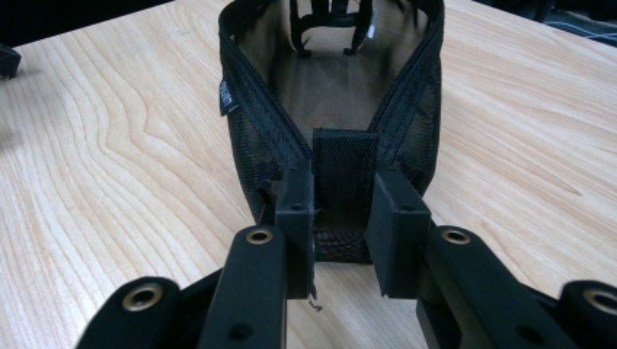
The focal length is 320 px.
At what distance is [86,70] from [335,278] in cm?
27.5

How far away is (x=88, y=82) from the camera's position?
0.259 m

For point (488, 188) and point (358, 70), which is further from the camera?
point (358, 70)

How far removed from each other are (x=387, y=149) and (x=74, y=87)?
264 millimetres

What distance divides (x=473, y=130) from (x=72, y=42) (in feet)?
1.197

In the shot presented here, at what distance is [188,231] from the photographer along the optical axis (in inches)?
6.51

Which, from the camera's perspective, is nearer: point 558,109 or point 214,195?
point 214,195

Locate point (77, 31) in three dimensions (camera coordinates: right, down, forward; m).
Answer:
(-0.235, -0.146, 0.320)

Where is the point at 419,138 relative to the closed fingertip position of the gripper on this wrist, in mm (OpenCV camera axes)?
(38, -21, 19)

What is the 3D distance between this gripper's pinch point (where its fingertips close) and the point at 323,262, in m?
0.054

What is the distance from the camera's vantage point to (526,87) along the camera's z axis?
0.791ft

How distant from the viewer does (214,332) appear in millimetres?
48

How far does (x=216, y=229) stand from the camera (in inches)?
6.54

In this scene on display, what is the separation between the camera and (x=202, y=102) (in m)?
0.237

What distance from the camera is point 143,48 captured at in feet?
0.964

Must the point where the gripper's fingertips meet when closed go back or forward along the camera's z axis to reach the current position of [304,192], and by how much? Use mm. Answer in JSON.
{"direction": "back", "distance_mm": 30}

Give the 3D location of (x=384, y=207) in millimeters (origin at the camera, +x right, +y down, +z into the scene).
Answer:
(20, 9, 82)

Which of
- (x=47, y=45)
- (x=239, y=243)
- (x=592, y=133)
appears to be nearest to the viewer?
(x=239, y=243)

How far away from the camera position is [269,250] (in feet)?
0.219

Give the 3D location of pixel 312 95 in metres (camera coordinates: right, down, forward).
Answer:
(0.003, -0.059, 0.238)

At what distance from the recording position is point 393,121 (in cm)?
12.0

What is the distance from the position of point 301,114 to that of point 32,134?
0.616 ft

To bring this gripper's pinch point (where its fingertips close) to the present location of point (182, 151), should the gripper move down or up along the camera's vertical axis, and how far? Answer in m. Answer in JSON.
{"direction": "up", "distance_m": 0.021}

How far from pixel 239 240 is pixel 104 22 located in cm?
37.5

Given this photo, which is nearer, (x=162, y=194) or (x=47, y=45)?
(x=162, y=194)

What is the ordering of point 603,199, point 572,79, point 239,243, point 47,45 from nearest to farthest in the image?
point 239,243
point 603,199
point 572,79
point 47,45

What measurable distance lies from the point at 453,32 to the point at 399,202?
28.9 centimetres
